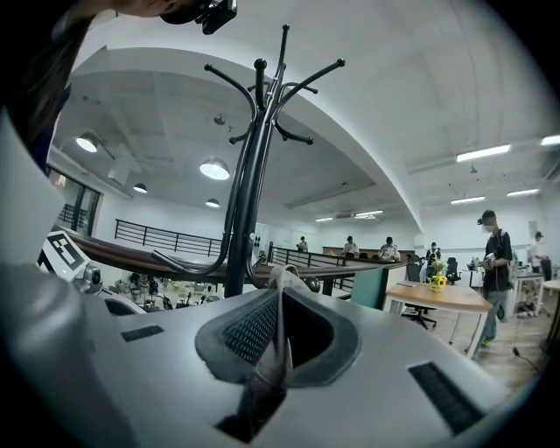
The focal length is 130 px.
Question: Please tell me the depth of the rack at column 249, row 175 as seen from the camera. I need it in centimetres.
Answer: roughly 22 cm

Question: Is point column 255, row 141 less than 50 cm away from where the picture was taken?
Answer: yes

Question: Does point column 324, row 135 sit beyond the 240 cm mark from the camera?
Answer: no

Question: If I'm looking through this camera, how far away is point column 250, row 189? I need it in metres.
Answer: roughly 0.22 m

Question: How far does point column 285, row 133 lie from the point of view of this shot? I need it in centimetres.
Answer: roughly 28 cm

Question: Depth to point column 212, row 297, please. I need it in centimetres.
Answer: roughly 481 cm

